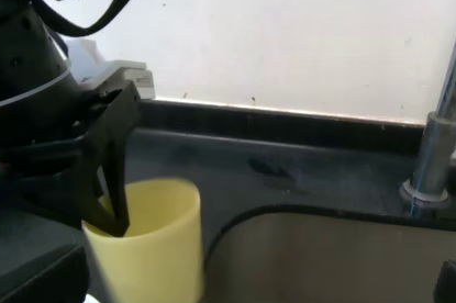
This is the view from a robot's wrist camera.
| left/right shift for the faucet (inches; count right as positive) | 7.6 |
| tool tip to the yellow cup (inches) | 5.7 |
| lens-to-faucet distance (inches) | 15.1 |
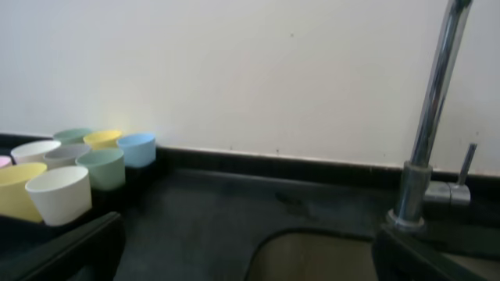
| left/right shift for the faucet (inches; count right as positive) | 9.4 |
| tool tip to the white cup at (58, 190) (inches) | 14.6 |
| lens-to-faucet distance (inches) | 15.5 |
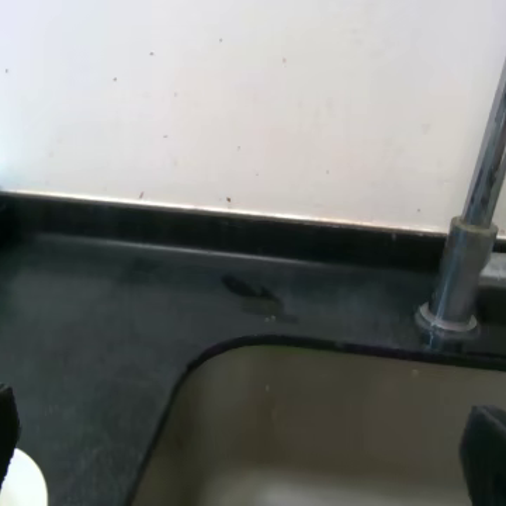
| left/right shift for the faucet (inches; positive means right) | 7.5 |
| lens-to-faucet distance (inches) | 15.1 |
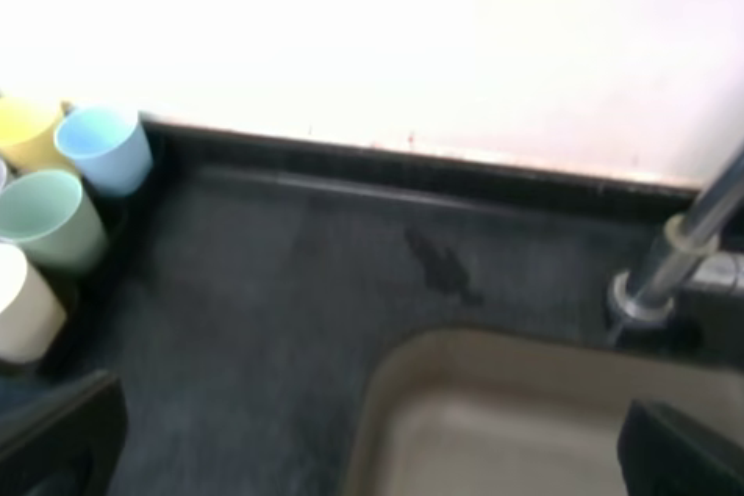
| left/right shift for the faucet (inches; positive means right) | 9.0 |
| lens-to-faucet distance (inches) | 15.0 |
